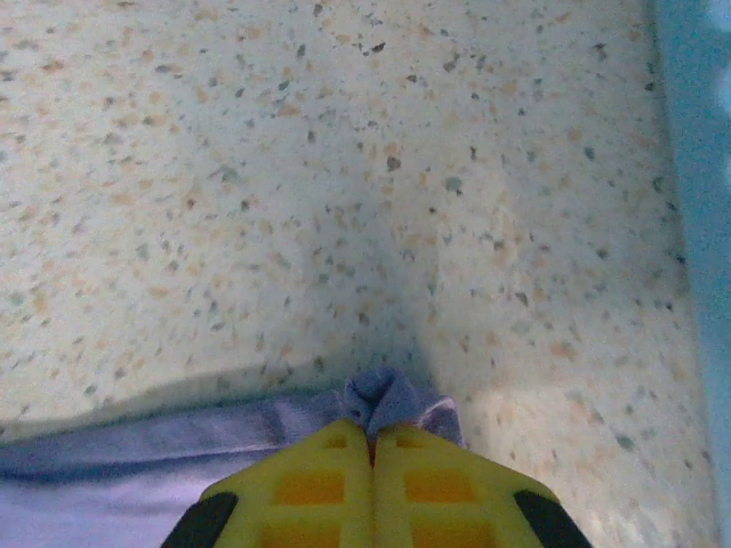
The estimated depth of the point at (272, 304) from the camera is 104 mm.
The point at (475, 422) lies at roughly 106 mm from the camera.
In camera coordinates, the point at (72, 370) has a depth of 106 mm.
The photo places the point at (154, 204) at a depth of 102 mm.
